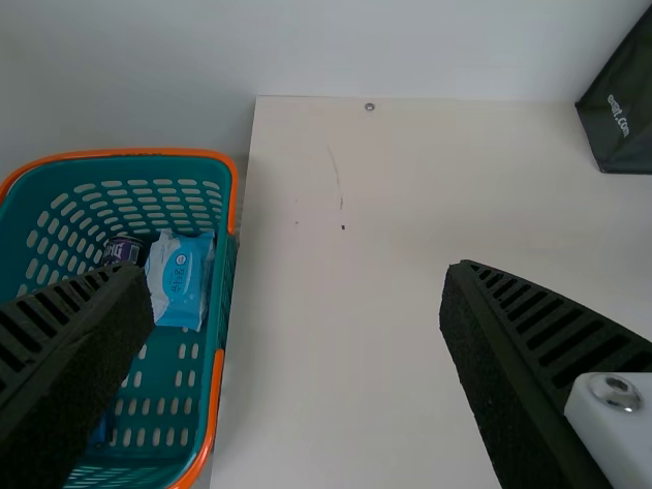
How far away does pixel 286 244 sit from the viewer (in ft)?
1.61

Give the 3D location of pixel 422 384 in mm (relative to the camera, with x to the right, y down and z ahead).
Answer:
(100, 145, 422)

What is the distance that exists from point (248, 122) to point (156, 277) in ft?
0.91

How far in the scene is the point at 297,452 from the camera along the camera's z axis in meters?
0.39

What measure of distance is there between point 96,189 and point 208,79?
8.53 inches

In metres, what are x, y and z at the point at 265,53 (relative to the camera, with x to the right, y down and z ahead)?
(-0.081, -0.255, 0.531)

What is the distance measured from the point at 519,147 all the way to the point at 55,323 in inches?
23.53

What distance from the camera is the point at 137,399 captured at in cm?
54.0

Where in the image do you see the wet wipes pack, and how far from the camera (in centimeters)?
(183,280), 57.0 centimeters

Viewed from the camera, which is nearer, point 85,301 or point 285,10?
point 85,301

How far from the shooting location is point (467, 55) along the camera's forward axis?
0.53 metres

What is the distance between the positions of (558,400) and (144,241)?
648mm

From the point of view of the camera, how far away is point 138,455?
0.51 meters

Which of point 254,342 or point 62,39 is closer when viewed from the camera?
point 254,342

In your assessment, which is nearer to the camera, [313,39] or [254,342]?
[254,342]

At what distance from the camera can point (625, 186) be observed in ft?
1.75

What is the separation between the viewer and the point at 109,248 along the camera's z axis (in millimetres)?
586

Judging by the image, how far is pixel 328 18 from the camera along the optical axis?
48.8cm
